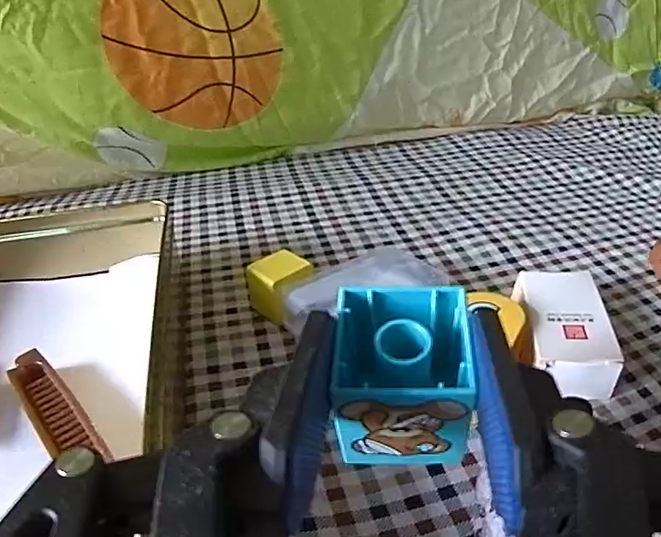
Input: What's the camera depth reading for the white carton near x=567, y=333? In millimeters, please. A rough figure will do.
Output: 222 mm
Input: What's the z-distance of the turquoise toy block near x=402, y=371 from the camera? In millimeters, please. A rough figure will do.
Output: 116 mm
Input: Can you tell if the small yellow cube near x=280, y=281 is more than 590 mm away from the camera? Yes or no?
Output: no
Input: Not the pixel distance, the real one: how far is the small yellow cube near x=280, y=281 from the brown comb near x=58, y=410? In millimeters, please. A rough figure will do.
Output: 132 mm
Input: So how far away from us is the brown comb near x=58, y=410 in this picture? In millimeters, please. A rough figure will do.
Output: 205 mm
